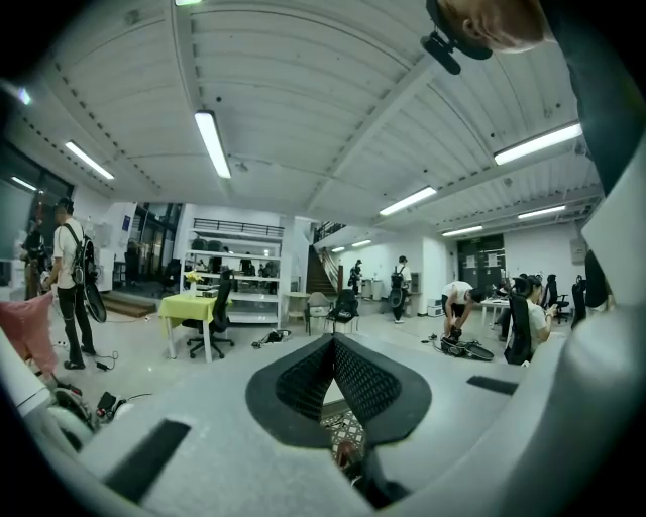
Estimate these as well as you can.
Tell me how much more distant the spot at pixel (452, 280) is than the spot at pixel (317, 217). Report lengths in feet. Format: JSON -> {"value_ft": 2.7}
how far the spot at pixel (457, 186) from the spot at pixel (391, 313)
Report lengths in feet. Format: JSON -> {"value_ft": 12.2}
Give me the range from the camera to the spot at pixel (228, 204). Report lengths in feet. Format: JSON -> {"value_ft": 10.3}
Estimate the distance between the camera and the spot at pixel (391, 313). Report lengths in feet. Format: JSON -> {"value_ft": 14.1}
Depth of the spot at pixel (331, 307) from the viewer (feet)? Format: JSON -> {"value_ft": 9.3}
